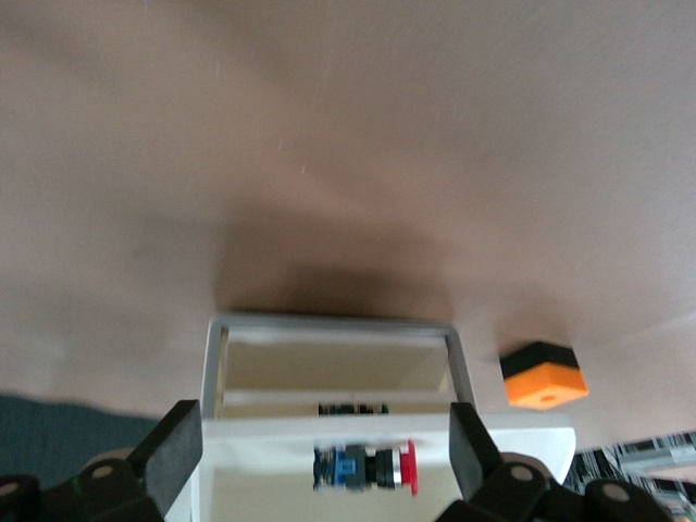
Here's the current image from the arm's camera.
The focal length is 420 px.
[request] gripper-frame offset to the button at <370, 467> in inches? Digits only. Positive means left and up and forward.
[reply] -1.0, -4.5, 6.4
